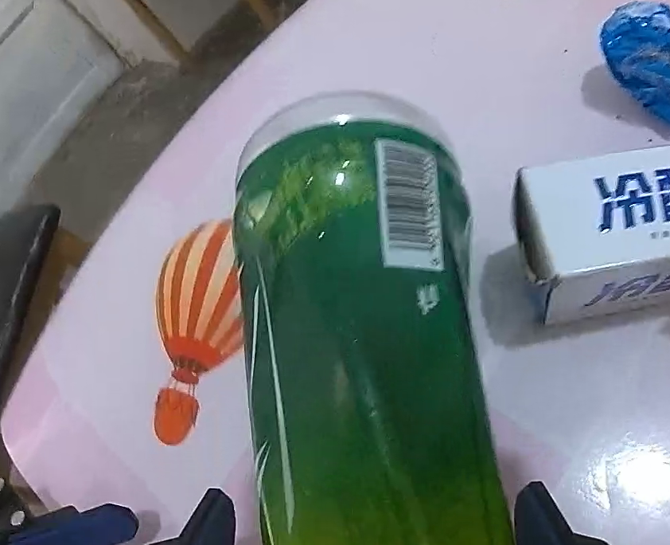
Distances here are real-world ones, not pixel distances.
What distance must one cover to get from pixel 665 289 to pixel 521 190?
0.06 metres

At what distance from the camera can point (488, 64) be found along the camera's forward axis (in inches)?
8.29

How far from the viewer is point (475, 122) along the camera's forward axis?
0.20 meters

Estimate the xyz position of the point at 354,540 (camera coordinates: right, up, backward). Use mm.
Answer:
(3, -52, -86)

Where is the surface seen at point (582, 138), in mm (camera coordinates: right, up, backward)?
(98, 59, -176)

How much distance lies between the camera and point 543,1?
8.72 inches

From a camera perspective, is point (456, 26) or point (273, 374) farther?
point (456, 26)

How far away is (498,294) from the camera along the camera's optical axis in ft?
0.53

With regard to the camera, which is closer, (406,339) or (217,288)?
(406,339)

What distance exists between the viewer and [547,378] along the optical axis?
5.62 inches

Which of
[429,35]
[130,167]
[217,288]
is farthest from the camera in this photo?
[130,167]

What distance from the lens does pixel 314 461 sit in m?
0.10

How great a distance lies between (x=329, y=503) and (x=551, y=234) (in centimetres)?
8.4

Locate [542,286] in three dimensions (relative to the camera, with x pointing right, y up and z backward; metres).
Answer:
(0.054, -0.002, -0.121)

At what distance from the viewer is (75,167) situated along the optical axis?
4.269 feet

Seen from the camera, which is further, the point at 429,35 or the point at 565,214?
the point at 429,35

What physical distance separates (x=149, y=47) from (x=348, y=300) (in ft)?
4.87

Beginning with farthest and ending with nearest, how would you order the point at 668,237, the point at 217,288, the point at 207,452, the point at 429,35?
the point at 429,35, the point at 217,288, the point at 207,452, the point at 668,237

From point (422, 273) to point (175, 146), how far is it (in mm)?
201

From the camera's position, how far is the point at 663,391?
0.416ft

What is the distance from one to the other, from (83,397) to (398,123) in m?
0.19

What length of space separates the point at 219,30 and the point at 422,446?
1.47 meters

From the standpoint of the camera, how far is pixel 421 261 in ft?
0.38
